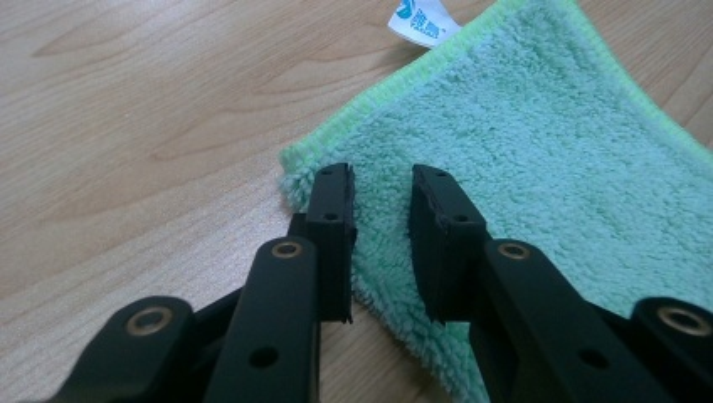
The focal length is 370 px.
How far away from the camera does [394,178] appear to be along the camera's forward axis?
102mm

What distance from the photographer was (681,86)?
0.152 metres

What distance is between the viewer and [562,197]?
0.108m

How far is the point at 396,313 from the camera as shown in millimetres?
92

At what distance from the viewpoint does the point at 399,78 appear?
0.108m

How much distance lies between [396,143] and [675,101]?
5.13 inches

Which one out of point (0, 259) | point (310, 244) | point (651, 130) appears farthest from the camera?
point (651, 130)

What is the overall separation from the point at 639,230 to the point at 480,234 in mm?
68

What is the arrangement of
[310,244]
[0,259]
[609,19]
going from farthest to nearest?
[609,19]
[0,259]
[310,244]

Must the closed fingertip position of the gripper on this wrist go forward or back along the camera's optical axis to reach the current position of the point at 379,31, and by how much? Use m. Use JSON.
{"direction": "forward", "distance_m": 0.034}

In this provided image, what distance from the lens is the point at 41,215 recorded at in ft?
0.339

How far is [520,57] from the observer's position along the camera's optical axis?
4.81 inches

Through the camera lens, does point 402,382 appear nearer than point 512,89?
Yes

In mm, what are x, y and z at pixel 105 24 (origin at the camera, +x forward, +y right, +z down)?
(127, -89, -63)

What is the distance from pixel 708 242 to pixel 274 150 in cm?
13.6

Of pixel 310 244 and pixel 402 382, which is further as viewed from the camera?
pixel 402 382

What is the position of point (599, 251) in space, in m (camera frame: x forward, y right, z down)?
(0.104, 0.069, 0.014)

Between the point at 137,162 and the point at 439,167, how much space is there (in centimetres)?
9.2

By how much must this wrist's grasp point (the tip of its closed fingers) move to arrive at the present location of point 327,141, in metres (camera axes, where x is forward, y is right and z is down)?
(-0.007, -0.013, -0.012)

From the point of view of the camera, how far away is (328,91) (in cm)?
13.0

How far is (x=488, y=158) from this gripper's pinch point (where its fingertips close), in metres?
0.036

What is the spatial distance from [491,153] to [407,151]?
2.7cm

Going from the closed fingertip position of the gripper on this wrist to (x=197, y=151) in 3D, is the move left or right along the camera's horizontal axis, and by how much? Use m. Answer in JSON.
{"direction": "left", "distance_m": 0.055}

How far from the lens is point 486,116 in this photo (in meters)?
0.115

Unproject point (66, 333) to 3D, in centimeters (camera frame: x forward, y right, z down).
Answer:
(9.5, -7.6, 3.4)

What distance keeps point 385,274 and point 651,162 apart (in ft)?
0.324

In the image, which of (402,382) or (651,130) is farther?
(651,130)
